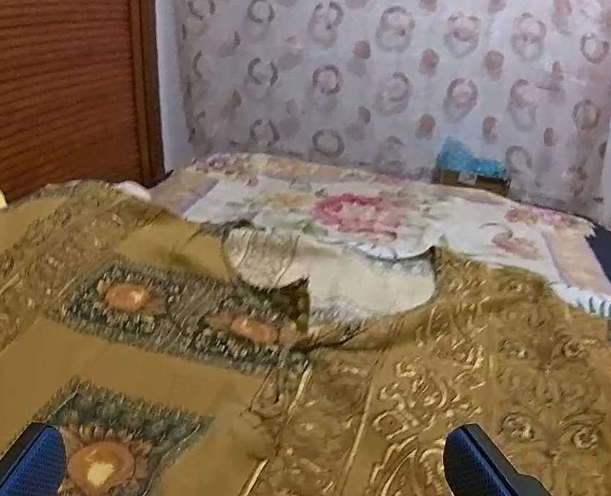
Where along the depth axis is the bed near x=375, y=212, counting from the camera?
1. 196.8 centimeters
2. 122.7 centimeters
2
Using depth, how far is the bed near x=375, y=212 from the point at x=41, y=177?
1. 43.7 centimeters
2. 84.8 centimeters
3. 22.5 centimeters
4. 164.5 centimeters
2
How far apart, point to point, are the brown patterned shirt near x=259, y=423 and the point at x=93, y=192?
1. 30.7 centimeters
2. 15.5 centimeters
1
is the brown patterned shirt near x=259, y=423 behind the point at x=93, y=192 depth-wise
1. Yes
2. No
2
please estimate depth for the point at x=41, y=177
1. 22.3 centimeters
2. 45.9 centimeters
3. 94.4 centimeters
3
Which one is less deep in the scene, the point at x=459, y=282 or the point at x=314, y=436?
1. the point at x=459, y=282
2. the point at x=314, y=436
2
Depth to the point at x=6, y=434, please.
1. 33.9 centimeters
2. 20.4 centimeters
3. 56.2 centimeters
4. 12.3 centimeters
2
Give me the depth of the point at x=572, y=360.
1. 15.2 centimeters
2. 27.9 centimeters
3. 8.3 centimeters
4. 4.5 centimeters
2
